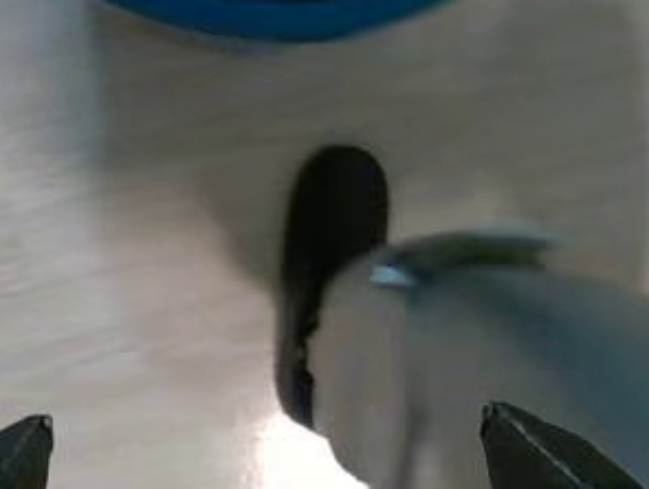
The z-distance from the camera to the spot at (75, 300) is 0.585 metres.
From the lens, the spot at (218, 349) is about 0.597 metres away.
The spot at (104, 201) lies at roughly 0.582 metres from the camera.
